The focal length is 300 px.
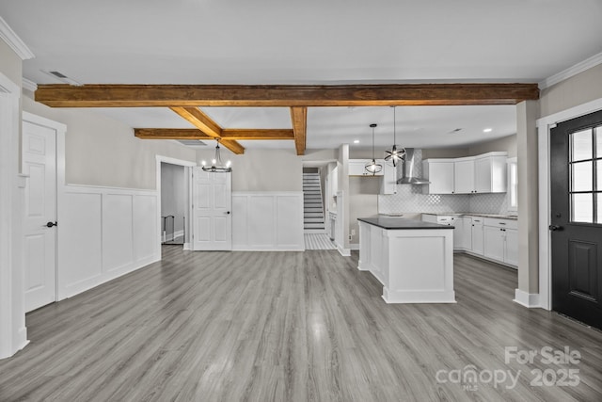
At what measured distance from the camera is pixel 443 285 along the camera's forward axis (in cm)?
377

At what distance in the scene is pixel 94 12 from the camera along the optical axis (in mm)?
2234

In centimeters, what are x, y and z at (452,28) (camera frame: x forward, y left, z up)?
(246, -123, 139)

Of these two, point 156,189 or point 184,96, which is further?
point 156,189

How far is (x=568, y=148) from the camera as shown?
3.30 metres

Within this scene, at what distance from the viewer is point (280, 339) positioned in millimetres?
2760

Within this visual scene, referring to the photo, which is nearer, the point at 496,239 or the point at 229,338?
the point at 229,338

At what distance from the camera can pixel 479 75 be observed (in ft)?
11.1

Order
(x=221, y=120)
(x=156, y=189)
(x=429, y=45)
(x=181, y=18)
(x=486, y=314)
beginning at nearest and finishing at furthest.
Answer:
(x=181, y=18), (x=429, y=45), (x=486, y=314), (x=221, y=120), (x=156, y=189)

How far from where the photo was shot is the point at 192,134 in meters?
6.00

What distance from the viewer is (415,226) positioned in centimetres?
381

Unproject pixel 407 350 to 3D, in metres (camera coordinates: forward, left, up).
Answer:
(2.54, -0.89, -1.25)

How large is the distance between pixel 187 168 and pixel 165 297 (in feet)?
14.8

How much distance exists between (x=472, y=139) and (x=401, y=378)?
20.2ft

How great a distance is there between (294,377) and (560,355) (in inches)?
85.1

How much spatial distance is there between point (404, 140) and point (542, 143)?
132 inches

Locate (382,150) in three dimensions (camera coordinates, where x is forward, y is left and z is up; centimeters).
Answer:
(777, -208, 130)

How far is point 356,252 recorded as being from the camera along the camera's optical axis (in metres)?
7.25

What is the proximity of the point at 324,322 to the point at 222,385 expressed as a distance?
1.31 m

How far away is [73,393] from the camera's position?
6.59 ft

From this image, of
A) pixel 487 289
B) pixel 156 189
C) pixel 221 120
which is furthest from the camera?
pixel 156 189

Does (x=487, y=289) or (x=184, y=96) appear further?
(x=487, y=289)

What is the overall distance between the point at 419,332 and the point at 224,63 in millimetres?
3239
